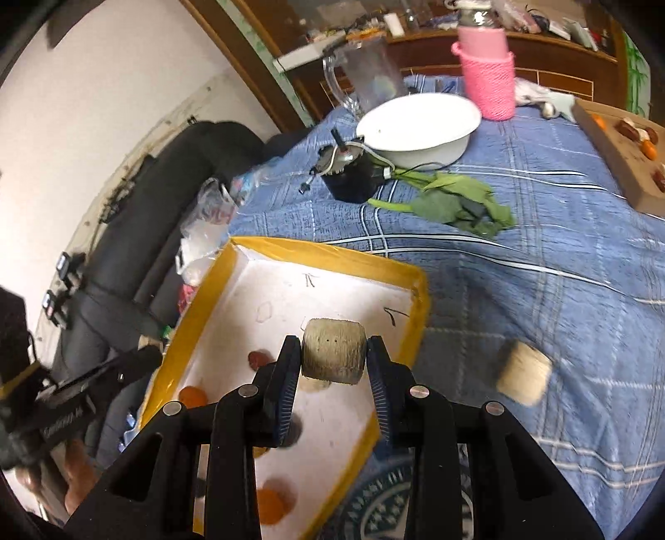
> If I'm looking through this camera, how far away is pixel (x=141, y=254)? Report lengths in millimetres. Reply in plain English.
About 740 mm from the camera.
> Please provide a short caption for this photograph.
Gripper holding a chunk above a tray
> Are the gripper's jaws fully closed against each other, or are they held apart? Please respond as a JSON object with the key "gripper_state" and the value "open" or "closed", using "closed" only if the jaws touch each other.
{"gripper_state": "open"}
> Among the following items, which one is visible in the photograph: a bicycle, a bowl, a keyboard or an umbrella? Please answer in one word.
Bowl
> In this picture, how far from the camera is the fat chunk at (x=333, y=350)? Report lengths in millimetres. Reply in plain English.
That's 114 mm.
